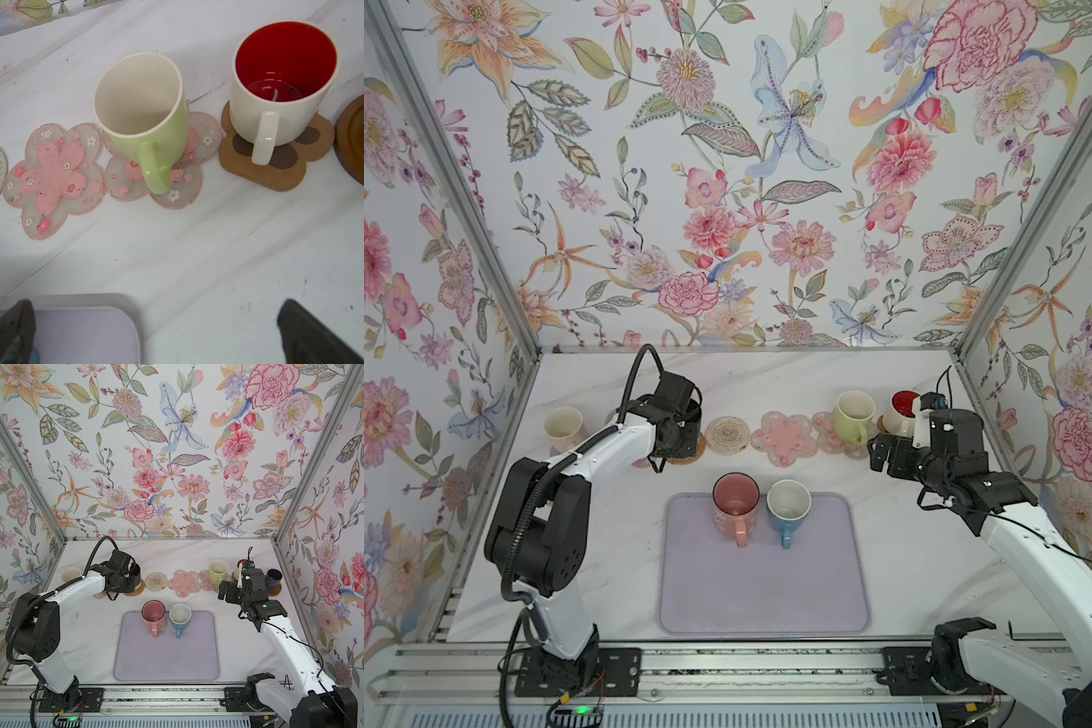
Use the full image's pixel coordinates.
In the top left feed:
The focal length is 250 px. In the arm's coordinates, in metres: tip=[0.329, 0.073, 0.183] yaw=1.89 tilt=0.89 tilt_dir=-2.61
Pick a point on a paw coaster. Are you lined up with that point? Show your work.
Paw coaster: pixel (234, 158)
Spot straight below the gripper: (192, 294)
Gap right in the image ≈ 0.056 m
Gap up in the image ≈ 0.130 m
Image right, in the arm's axes = (cos(yaw), sin(yaw)) = (cos(1.89), sin(1.89)) = (-0.314, 0.949)
Image up, in the arm's axes = (-sin(yaw), cos(yaw)) = (-0.949, -0.314)
Move = gap right * image right + gap up * image up = 0.056 * (-0.314, 0.949) + 0.130 * (-0.949, -0.314) = (-0.141, 0.012) m
New position = tip + move = (0.329, 0.073) + (-0.141, 0.012) = (0.188, 0.085) m
Distance to move = sqrt((-0.141)^2 + 0.012^2) = 0.142 m
Lined up (within 0.02 m)? 0.142 >= 0.02, so no
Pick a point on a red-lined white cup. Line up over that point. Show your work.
Red-lined white cup: pixel (281, 109)
Spot straight below the gripper: (192, 294)
Gap right in the image ≈ 0.088 m
Gap up in the image ≈ 0.133 m
Image right, in the arm's axes = (cos(yaw), sin(yaw)) = (cos(1.89), sin(1.89)) = (-0.314, 0.949)
Image up, in the arm's axes = (-sin(yaw), cos(yaw)) = (-0.949, -0.314)
Move = gap right * image right + gap up * image up = 0.088 * (-0.314, 0.949) + 0.133 * (-0.949, -0.314) = (-0.154, 0.042) m
New position = tip + move = (0.329, 0.073) + (-0.154, 0.042) = (0.175, 0.115) m
Distance to move = sqrt((-0.154)^2 + 0.042^2) = 0.160 m
Lined up to begin with (within 0.02 m)? 0.160 >= 0.02, so no
